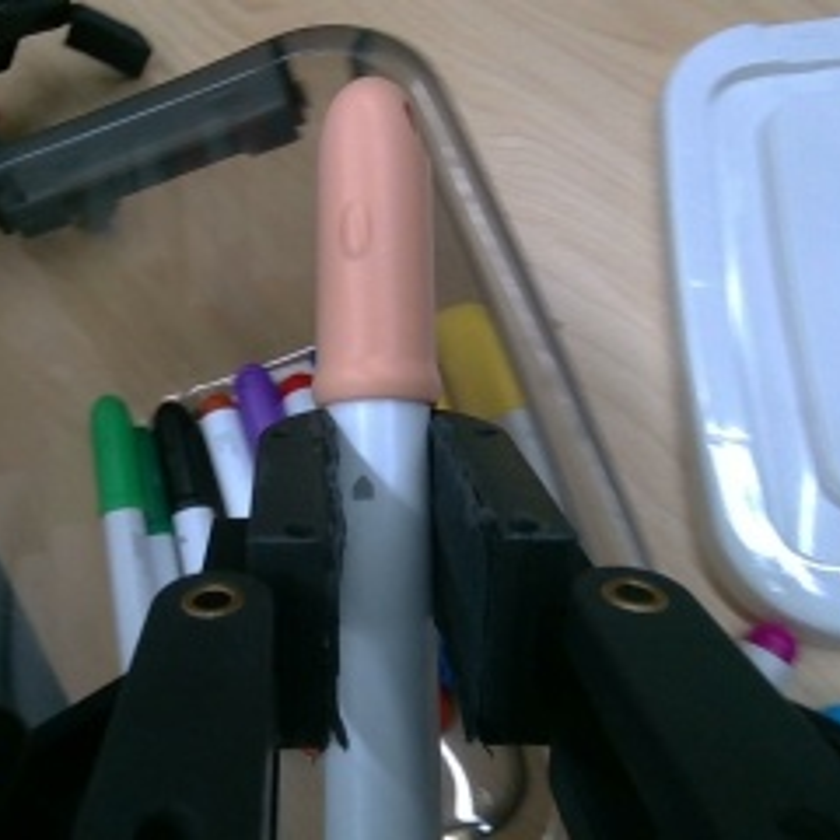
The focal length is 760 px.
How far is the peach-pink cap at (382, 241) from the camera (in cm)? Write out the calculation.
Real size ≈ 1.5 cm
Edges: (320, 241), (432, 241)
Size in pixels = 432 - 320 = 112 px
Distance = focal length × real size / size in pixels = 760 × 1.5 / 112 = 10.2 cm
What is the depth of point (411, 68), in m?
0.186
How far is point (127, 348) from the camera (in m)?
0.333
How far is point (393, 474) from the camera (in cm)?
9.3
